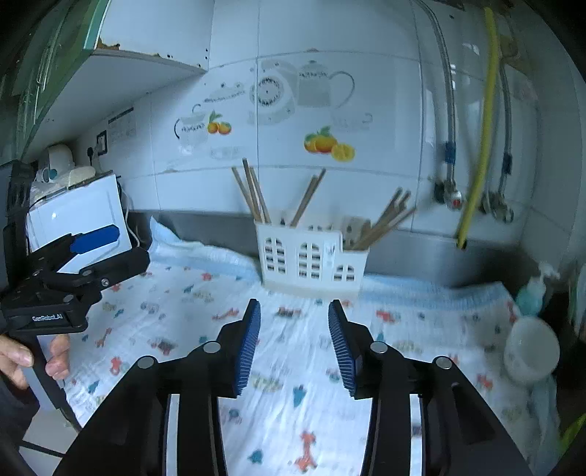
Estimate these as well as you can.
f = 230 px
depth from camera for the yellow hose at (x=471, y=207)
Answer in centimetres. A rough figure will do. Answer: Depth: 34 centimetres.
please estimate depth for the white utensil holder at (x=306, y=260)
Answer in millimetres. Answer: Approximately 377 millimetres.
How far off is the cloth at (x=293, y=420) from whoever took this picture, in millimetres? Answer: 207 millimetres from the camera.
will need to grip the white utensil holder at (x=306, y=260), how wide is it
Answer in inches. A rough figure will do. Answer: About 7 inches, judging by the image.
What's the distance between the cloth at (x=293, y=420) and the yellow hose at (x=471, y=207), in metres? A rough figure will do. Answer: Just about 0.48 metres.
